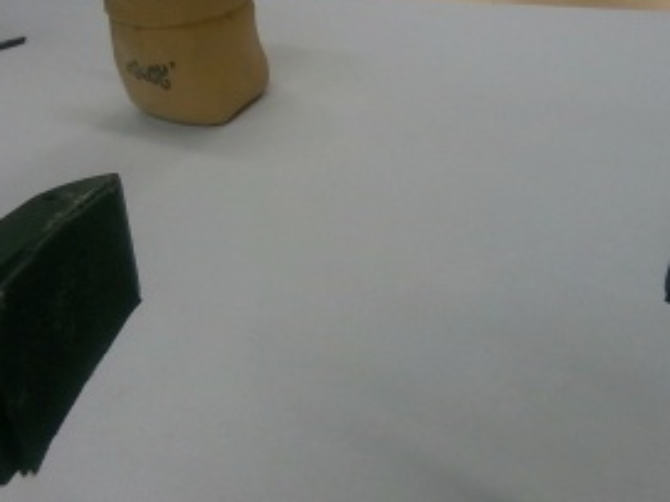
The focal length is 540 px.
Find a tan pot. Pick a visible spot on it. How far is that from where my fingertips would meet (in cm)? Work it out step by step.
Where the fingertips would meet: pixel (405, 236), depth ≈ 11.2 cm
Tan pot: pixel (186, 45), depth ≈ 27.2 cm
Ahead = object depth - fingertip depth = 27.2 - 11.2 = 16.0 cm
Right of the fingertips ≈ -9.8 cm
Down from the fingertips ≈ -8.7 cm
Total distance = √(ahead² + right² + down²) = √(16.0² + (-9.8)² + (-8.7)²) = 20.7 cm
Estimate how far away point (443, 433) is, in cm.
14.7
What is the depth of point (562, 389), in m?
0.153
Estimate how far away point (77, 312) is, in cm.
7.2
